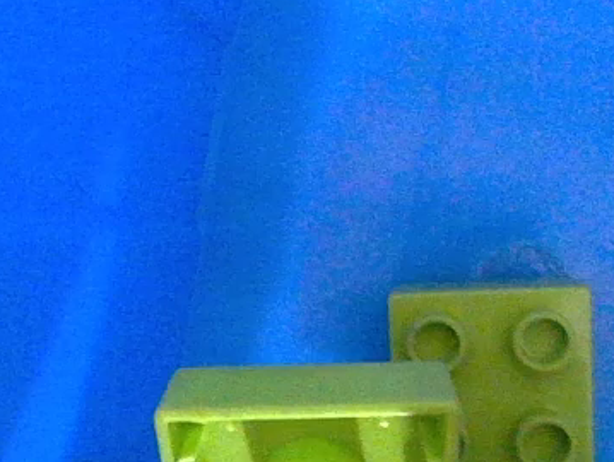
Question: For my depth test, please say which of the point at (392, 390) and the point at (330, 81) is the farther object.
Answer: My answer is the point at (330, 81).

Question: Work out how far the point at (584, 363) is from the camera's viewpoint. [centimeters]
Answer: Around 10.1 centimetres.

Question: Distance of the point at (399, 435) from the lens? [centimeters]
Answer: Maybe 7.5 centimetres.

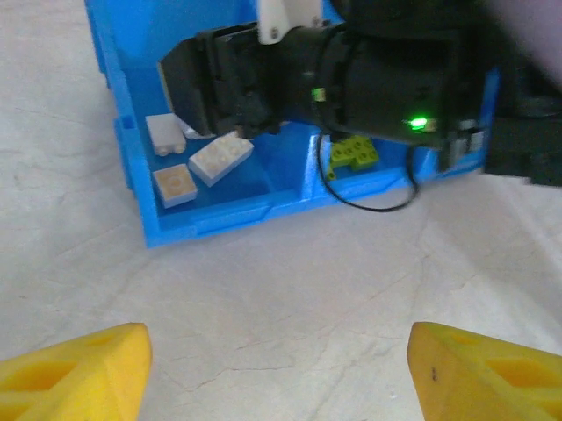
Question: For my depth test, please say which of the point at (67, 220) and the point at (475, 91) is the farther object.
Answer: My answer is the point at (67, 220).

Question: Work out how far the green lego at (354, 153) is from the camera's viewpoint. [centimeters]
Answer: Around 41.1 centimetres.

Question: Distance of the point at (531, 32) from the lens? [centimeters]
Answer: Maybe 11.8 centimetres.

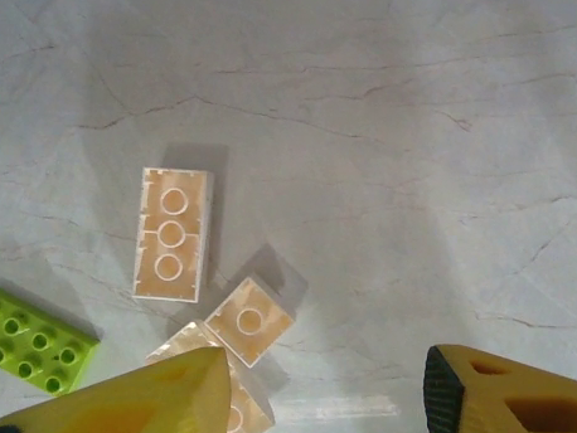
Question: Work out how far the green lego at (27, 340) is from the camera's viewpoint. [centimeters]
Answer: Around 26.3 centimetres.

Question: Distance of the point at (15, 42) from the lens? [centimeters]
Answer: Maybe 26.9 centimetres.

